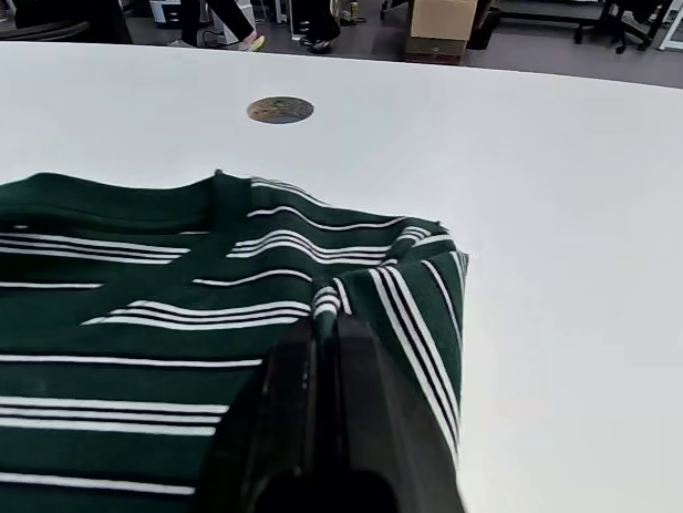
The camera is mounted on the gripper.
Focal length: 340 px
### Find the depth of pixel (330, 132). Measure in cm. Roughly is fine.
30 cm

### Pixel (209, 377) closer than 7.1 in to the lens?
yes

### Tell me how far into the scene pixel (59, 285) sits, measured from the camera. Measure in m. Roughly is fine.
0.17 m

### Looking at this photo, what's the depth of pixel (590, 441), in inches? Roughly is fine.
5 in

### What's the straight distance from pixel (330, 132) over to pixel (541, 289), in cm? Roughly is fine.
20 cm

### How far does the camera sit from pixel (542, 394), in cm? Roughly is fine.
14 cm

